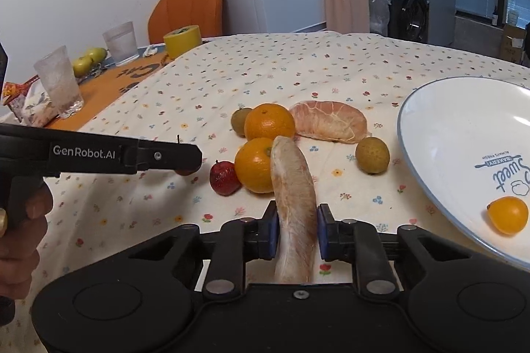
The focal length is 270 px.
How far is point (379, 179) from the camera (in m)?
0.192
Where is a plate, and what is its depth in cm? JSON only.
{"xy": [458, 106], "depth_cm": 21.8}
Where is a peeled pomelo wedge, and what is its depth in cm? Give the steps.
Pixel: (295, 194)
Endpoints: (277, 210), (316, 209)
Size in the image = sqrt((316 - 277)^2 + (210 - 209)^2) = 39 px
Actual size ≈ 1.8 cm
Depth = focal length * actual size / size in the image = 270 * 1.8 / 39 = 12.5 cm
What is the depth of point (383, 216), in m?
0.167
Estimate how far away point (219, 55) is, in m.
0.451
